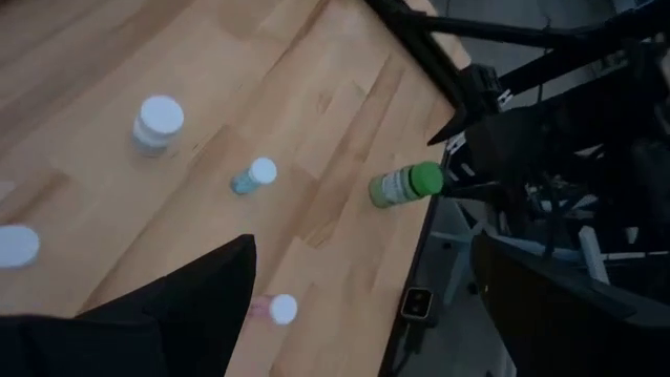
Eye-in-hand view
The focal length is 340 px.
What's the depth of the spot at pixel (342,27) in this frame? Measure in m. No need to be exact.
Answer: The distance between the lens and the spot at pixel (342,27) is 0.55 metres.
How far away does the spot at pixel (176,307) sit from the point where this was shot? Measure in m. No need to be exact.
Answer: The z-distance from the camera to the spot at pixel (176,307) is 0.06 metres.
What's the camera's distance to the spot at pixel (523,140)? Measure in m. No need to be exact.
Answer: The range from the camera to the spot at pixel (523,140) is 0.31 metres.
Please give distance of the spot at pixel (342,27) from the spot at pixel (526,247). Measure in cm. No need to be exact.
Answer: The spot at pixel (526,247) lies at a distance from the spot at pixel (342,27) of about 117 centimetres.
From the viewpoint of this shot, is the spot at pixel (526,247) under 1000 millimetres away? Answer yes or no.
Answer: No.
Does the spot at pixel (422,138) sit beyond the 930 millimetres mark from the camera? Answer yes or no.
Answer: No.
